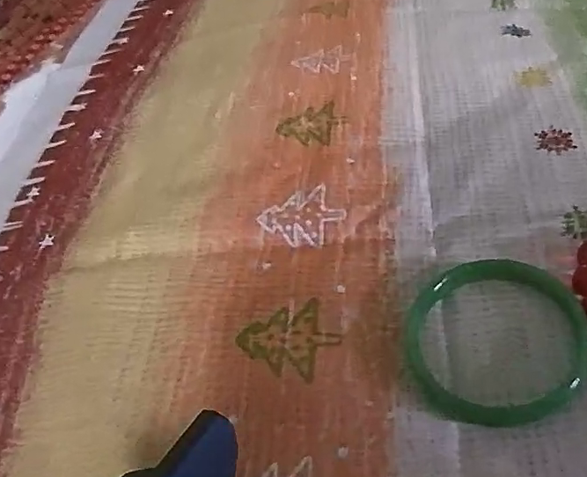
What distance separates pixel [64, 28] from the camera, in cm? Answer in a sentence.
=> The distance from the camera to pixel [64, 28] is 52.5 cm.
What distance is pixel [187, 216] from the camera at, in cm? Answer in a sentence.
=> From where the picture was taken, pixel [187, 216] is about 28.5 cm away.
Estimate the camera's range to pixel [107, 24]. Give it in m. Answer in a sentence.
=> Relative to the camera, pixel [107, 24] sits at a depth of 0.508 m.
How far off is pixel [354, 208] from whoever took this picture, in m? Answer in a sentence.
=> The camera sees pixel [354, 208] at a depth of 0.260 m.
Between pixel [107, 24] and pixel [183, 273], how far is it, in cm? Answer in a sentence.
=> Between pixel [183, 273] and pixel [107, 24], the distance is 37.1 cm.
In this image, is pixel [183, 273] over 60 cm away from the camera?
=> no
